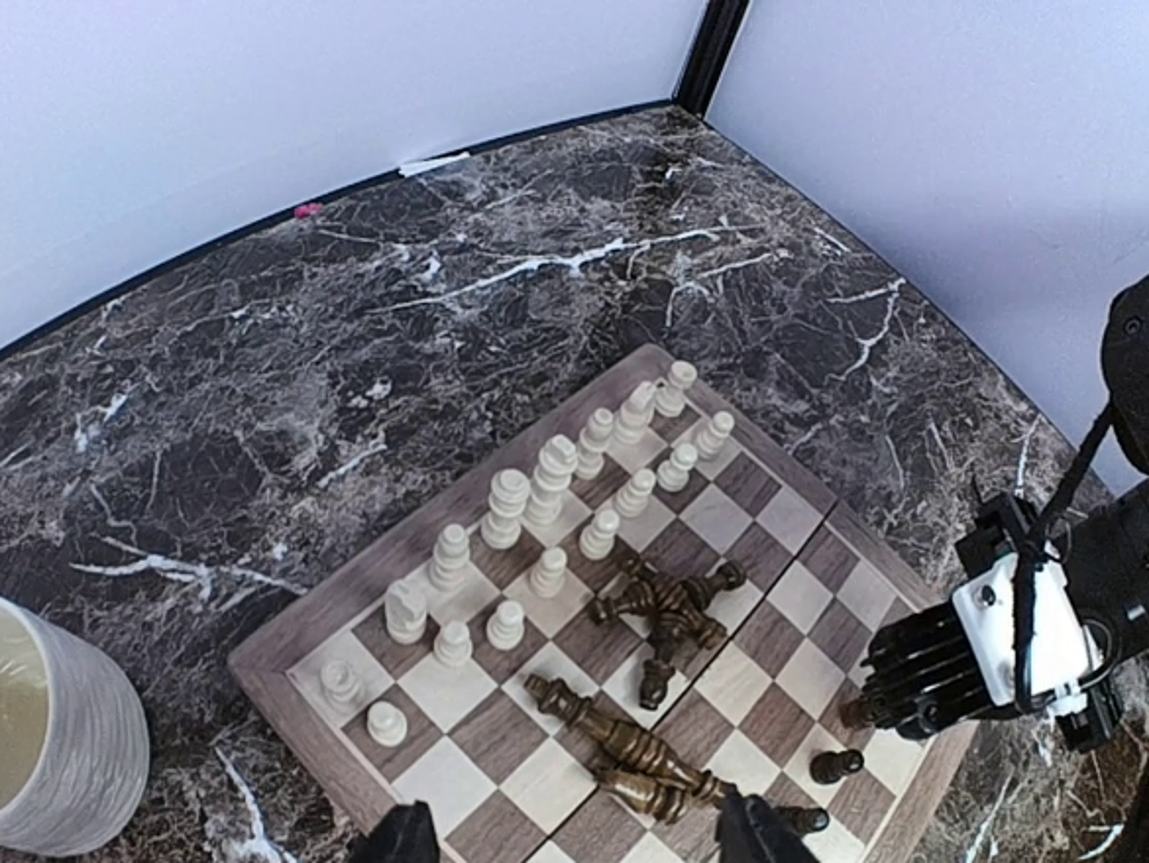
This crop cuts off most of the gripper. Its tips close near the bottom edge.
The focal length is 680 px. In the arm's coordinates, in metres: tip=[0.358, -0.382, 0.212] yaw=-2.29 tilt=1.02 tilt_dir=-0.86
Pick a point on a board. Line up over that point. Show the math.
Board: pixel (547, 860)
Going straight down, the gripper lands at: (481, 854)
Offset right in the picture ≈ 0.026 m
Offset up in the picture ≈ -0.001 m
Picture right, in the arm's axes = (cos(yaw), sin(yaw)) = (cos(-2.29), sin(-2.29)) = (-0.659, -0.752)
Picture up, in the arm's axes = (-sin(yaw), cos(yaw)) = (0.752, -0.659)
Move = offset right × picture right + offset up × picture up = 0.026 × (-0.659, -0.752) + (-0.001) × (0.752, -0.659) = (-0.018, -0.019) m
Goal = tip + move = (0.358, -0.382) + (-0.018, -0.019) = (0.340, -0.401) m
Length of the move = √((-0.018)² + (-0.019)²) = 0.026 m
Lined up to begin with (within 0.02 m)? 0.026 ≥ 0.02, so no
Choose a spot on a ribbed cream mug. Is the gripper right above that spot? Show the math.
Ribbed cream mug: pixel (50, 728)
Going straight down, the gripper lands at: (481, 854)
Offset right in the picture ≈ -0.153 m
Offset up in the picture ≈ 0.019 m
Picture right, in the arm's axes = (cos(yaw), sin(yaw)) = (cos(-2.29), sin(-2.29)) = (-0.659, -0.752)
Picture up, in the arm's axes = (-sin(yaw), cos(yaw)) = (0.752, -0.659)
Move = offset right × picture right + offset up × picture up = -0.153 × (-0.659, -0.752) + 0.019 × (0.752, -0.659) = (0.115, 0.103) m
Goal = tip + move = (0.358, -0.382) + (0.115, 0.103) = (0.473, -0.279) m
Length of the move = √(0.115² + 0.103²) = 0.154 m
Lined up (within 0.02 m)? 0.154 ≥ 0.02, so no
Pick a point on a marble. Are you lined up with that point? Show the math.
Marble: pixel (167, 466)
Going straight down, the gripper lands at: (481, 854)
Offset right in the picture ≈ -0.175 m
Offset up in the picture ≈ 0.174 m
Picture right, in the arm's axes = (cos(yaw), sin(yaw)) = (cos(-2.29), sin(-2.29)) = (-0.659, -0.752)
Picture up, in the arm's axes = (-sin(yaw), cos(yaw)) = (0.752, -0.659)
Move = offset right × picture right + offset up × picture up = -0.175 × (-0.659, -0.752) + 0.174 × (0.752, -0.659) = (0.246, 0.017) m
Goal = tip + move = (0.358, -0.382) + (0.246, 0.017) = (0.604, -0.365) m
Length of the move = √(0.246² + 0.017²) = 0.247 m
Lined up (within 0.02 m)? 0.247 ≥ 0.02, so no
